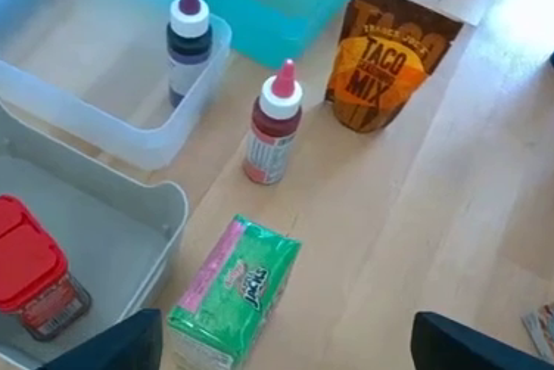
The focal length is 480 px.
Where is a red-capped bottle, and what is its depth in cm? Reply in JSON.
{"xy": [277, 105], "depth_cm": 31.5}
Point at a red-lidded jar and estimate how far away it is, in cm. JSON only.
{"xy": [9, 257], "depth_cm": 26.6}
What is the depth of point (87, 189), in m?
0.368
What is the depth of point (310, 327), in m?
0.357
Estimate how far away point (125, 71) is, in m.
0.431
